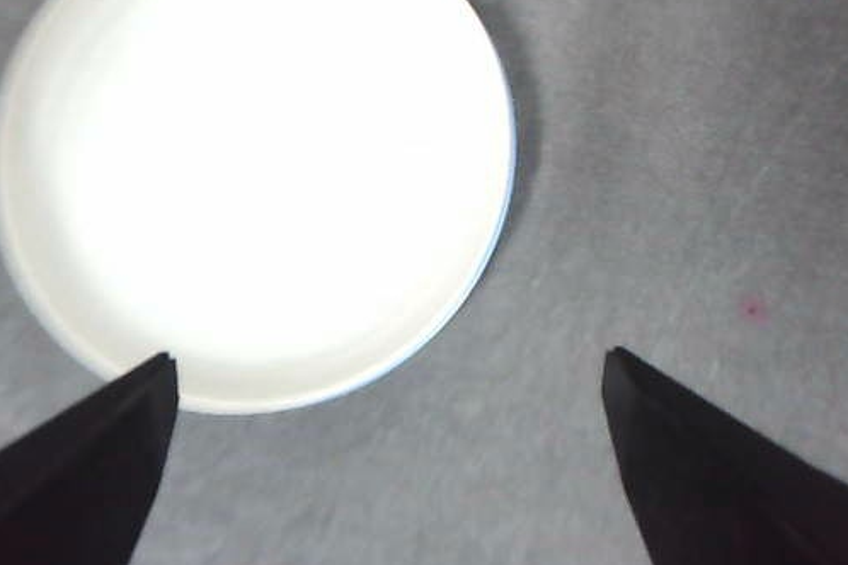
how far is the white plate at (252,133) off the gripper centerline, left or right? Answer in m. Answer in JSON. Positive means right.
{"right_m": -0.059}
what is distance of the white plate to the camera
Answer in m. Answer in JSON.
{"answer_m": 0.330}
